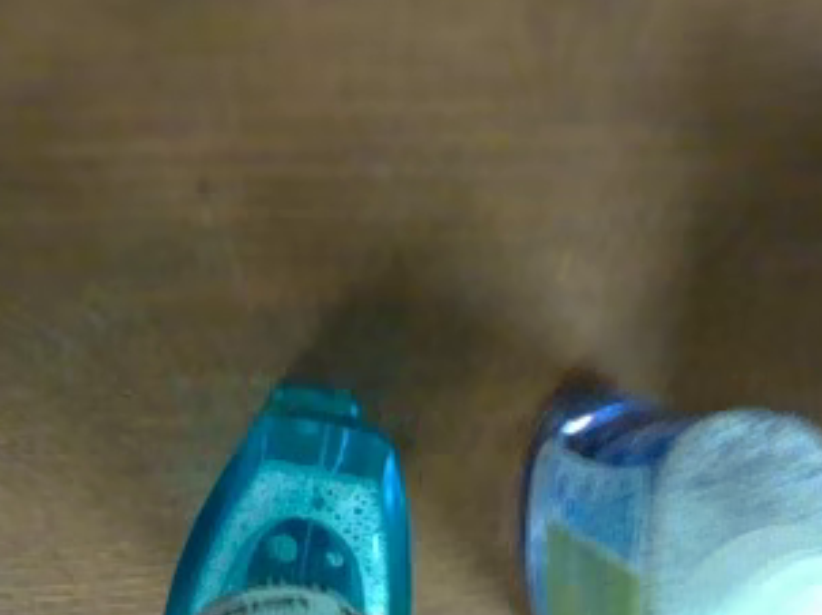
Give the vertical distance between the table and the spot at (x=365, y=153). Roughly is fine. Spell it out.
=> zero millimetres
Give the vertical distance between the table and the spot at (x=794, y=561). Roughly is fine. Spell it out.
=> one hundred sixteen millimetres
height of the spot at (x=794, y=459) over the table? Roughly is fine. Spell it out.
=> one hundred millimetres
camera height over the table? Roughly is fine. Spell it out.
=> two hundred sixty-five millimetres
